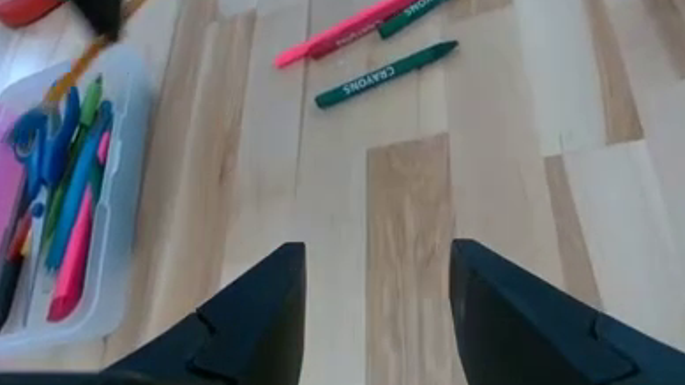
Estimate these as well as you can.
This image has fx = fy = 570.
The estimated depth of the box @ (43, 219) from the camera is 37 cm.
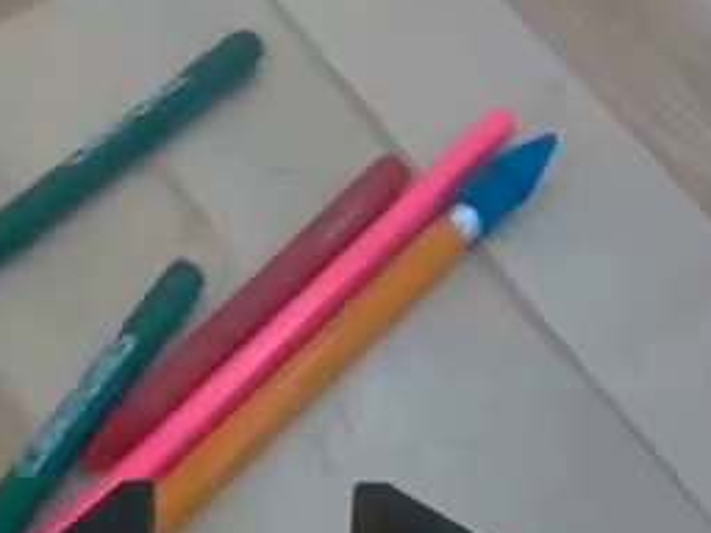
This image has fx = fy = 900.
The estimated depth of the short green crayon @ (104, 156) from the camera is 18 cm.
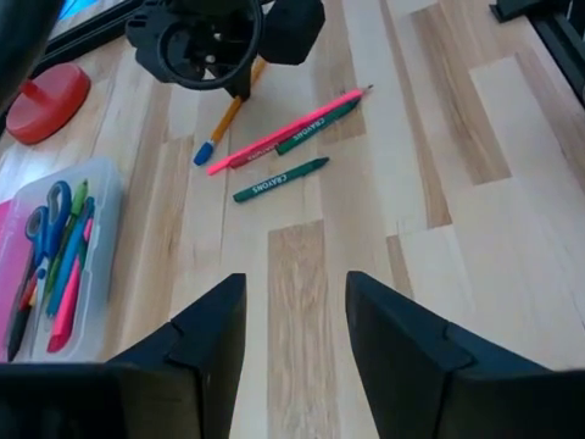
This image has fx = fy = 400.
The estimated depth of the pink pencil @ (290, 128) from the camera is 37 cm.
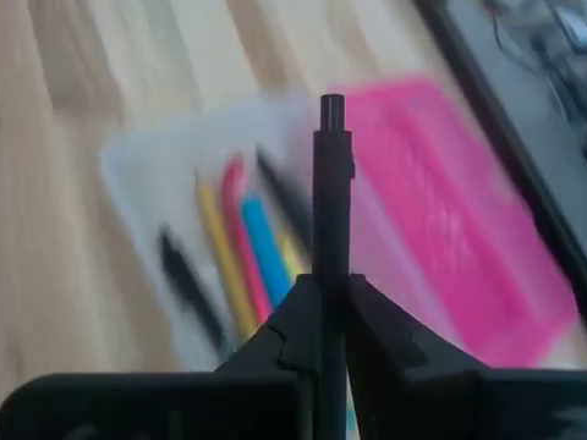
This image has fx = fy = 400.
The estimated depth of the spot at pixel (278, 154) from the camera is 25 cm.
